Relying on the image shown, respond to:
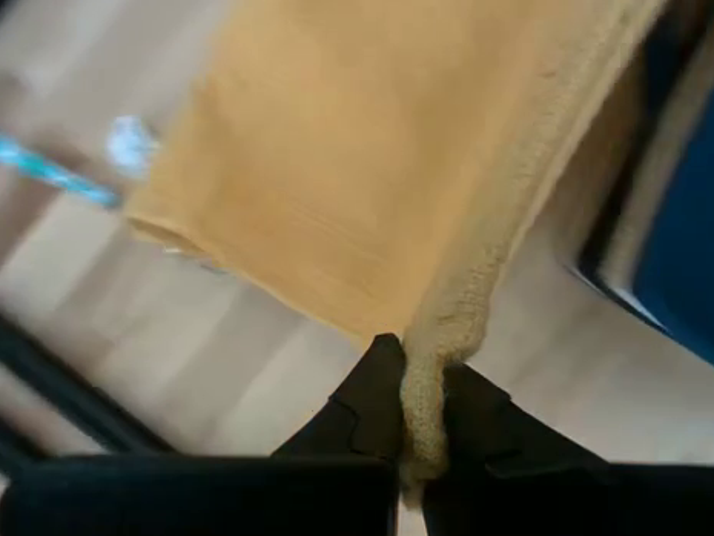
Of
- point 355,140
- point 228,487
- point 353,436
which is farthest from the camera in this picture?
point 355,140

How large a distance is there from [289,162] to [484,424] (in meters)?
0.25

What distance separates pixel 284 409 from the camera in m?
0.32

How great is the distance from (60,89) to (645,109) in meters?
0.38

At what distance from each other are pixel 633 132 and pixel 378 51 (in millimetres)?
172

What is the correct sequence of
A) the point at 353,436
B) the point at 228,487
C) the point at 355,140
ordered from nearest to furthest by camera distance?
1. the point at 228,487
2. the point at 353,436
3. the point at 355,140

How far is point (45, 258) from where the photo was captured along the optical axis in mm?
314

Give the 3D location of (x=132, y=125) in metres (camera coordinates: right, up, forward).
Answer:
(-0.145, 0.092, 0.317)

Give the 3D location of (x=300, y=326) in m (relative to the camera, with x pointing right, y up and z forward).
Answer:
(-0.037, -0.038, 0.324)

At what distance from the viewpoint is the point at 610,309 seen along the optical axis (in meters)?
0.33

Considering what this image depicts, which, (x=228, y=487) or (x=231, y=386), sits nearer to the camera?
(x=228, y=487)

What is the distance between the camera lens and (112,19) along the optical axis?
32.0cm

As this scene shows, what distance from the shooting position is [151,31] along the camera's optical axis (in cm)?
32.0

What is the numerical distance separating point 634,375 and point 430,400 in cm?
31.4

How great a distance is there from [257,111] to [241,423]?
19.8cm

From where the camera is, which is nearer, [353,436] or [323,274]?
[353,436]

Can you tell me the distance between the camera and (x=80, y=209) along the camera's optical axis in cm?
31.4

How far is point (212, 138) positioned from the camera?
29.4 centimetres

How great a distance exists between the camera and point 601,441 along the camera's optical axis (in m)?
0.33

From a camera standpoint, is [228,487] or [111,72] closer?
[228,487]

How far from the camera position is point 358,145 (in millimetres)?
292

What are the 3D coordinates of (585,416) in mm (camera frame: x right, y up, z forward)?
(150, -98, 328)

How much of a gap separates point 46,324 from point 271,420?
0.16m
